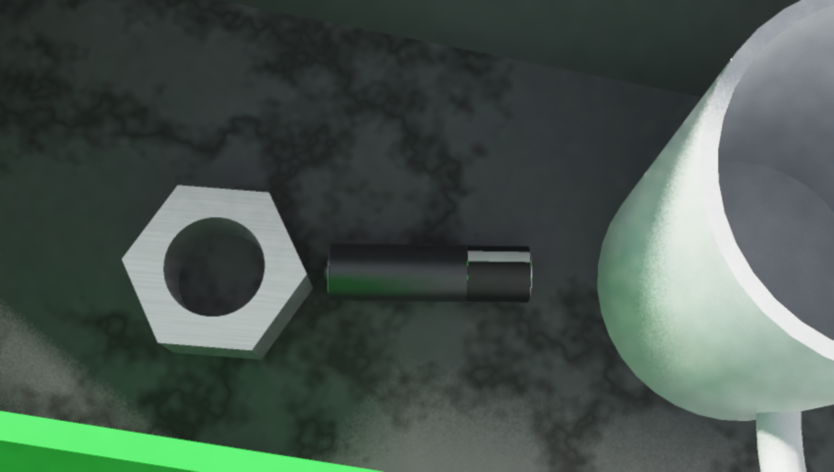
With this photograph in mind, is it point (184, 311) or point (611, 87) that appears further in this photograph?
point (611, 87)

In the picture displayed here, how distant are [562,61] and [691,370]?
96 mm

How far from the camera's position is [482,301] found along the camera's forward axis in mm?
299

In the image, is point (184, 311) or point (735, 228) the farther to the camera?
point (735, 228)

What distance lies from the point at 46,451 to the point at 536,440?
0.121 m

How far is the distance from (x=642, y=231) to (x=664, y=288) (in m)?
0.016

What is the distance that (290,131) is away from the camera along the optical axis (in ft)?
1.037

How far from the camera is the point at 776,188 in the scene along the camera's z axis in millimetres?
310

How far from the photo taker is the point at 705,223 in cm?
20.2

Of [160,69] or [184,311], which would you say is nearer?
[184,311]

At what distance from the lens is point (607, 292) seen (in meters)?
0.295

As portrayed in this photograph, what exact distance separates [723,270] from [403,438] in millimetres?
120

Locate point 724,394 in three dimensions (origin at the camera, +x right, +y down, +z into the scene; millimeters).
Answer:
(67, 35, 262)

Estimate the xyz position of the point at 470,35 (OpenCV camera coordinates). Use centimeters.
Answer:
(1.4, -5.2, 31.1)

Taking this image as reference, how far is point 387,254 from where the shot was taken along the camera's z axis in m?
0.296

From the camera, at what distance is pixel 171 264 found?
0.296m

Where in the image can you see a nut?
(181, 237)

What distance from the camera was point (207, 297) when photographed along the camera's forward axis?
1.005 feet
